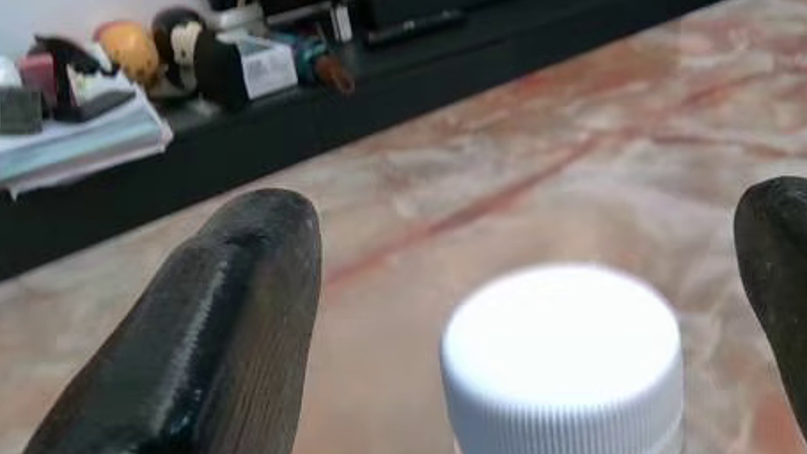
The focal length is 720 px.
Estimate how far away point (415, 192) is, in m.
0.418
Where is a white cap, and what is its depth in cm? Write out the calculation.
Location: (563, 355)
Endpoints: (448, 398), (681, 372)
Apparent size = √((681 - 448)² + (398 - 372)²) = 234 px
True size ≈ 2.6 cm
Depth = focal length · true size / apparent size = 720 · 2.6 / 234 = 8.0 cm
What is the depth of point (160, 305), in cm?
6.7
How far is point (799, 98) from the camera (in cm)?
44.7
